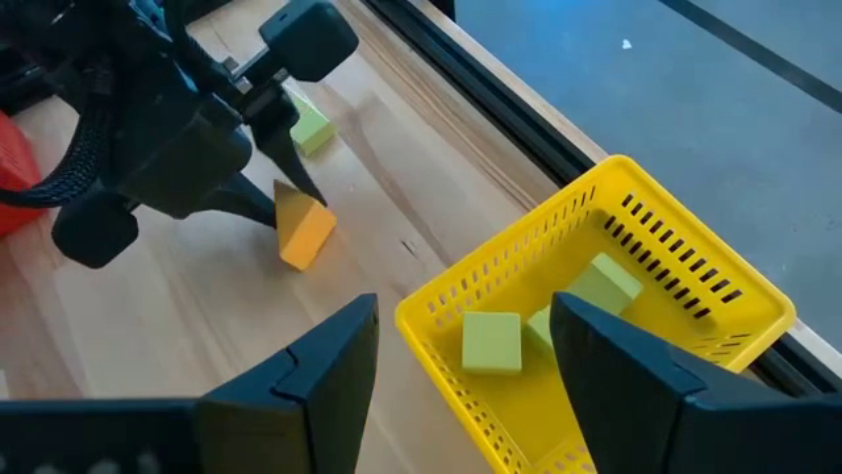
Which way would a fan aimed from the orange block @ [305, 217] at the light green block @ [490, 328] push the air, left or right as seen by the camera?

right

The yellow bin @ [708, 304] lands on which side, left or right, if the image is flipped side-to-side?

left

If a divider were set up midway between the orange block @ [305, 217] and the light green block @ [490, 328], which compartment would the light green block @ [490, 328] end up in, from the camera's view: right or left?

right

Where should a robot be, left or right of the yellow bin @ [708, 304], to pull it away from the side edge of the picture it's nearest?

left

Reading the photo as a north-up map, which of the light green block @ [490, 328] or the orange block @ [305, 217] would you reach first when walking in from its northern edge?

the orange block

